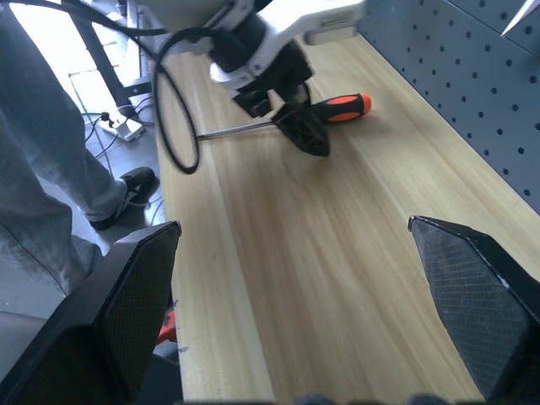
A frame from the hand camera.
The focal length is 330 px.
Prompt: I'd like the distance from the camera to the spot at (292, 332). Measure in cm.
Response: About 22.2 cm.

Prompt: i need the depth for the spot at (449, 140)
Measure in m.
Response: About 0.324 m.

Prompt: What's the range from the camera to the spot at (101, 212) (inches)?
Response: About 42.1 in.

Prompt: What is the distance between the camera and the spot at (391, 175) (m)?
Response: About 0.303 m.

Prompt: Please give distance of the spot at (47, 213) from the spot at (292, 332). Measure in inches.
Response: About 27.4 in.

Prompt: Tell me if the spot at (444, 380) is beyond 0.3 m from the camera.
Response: No.

